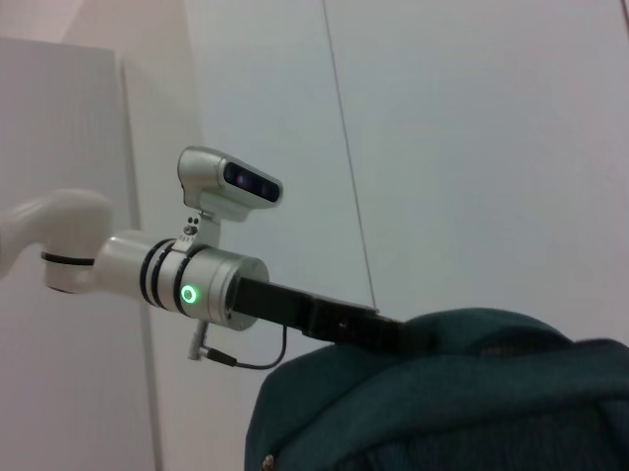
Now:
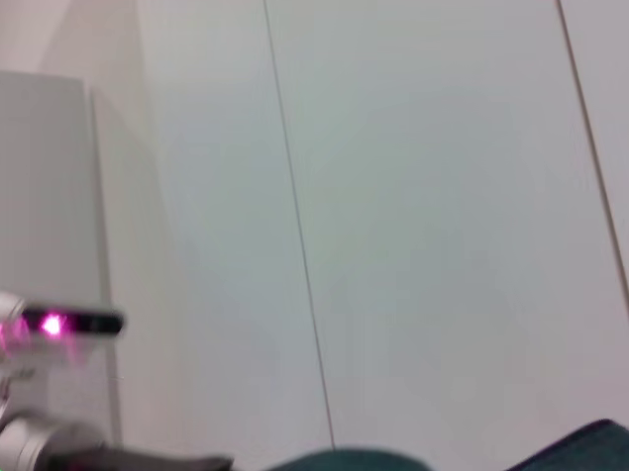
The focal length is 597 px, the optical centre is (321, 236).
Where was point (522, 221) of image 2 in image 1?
[572, 146]
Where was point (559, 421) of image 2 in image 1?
[605, 319]
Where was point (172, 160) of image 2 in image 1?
[218, 120]
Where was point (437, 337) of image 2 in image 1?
[490, 258]
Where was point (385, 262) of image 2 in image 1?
[439, 195]
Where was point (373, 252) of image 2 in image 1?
[427, 187]
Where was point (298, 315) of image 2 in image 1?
[351, 252]
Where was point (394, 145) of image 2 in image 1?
[449, 88]
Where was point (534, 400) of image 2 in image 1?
[582, 303]
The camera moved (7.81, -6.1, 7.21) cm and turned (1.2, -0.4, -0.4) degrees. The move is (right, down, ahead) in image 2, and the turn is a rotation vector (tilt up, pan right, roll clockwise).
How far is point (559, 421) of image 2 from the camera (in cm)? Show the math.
Match in image 1: (605, 319)
Lens distortion: small
Corrected for the turn = (605, 319) rotated by (-1.2, 0.4, 0.4) degrees = (610, 334)
Shift in y = 334 − 421 = -87 px
Pixels from centre = 334 − 236 = 98 px
Depth = (focal length × move down − pixels from centre × move ahead) / shift = (597 × (-6.1) − 98 × 7.21) / (-87) = (-3641.7 − 706.58) / (-87) = -4348.28 / (-87) = 50.0 cm
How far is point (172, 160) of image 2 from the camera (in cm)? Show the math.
Match in image 1: (218, 120)
Lens distortion: small
Corrected for the turn = (218, 120) rotated by (-1.2, 0.4, 0.4) degrees = (223, 132)
Shift in x = 223 − 172 = 51 px
Pixels from centre = 223 − 321 = -98 px
Depth = (focal length × move right − pixels from centre × move ahead) / shift = (597 × 7.81 − (-98) × 7.21) / 51 = (4662.57 − (-706.58)) / 51 = 5369.15 / 51 = 105.3 cm
